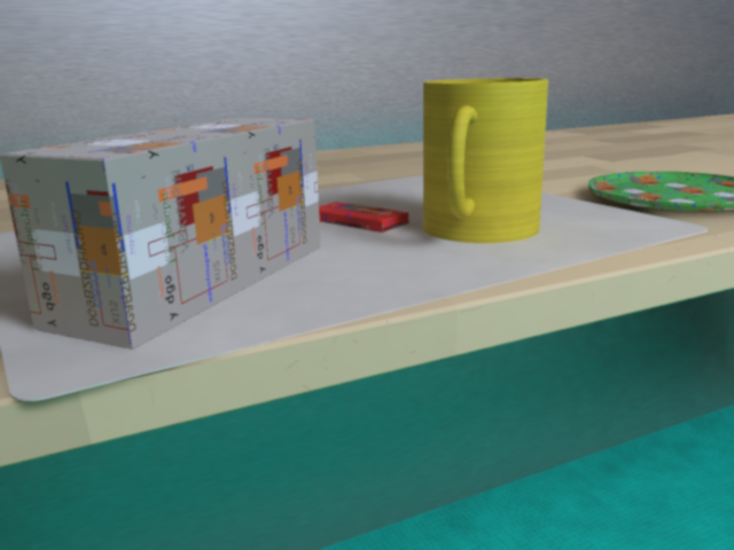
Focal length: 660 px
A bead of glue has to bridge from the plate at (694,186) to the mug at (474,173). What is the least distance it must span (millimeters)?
86
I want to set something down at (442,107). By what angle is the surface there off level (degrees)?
90
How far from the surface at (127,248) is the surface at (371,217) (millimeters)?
228
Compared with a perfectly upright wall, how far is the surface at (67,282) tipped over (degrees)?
0
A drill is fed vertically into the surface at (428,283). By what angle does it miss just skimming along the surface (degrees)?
90
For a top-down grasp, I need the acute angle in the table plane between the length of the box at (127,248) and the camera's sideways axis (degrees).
65
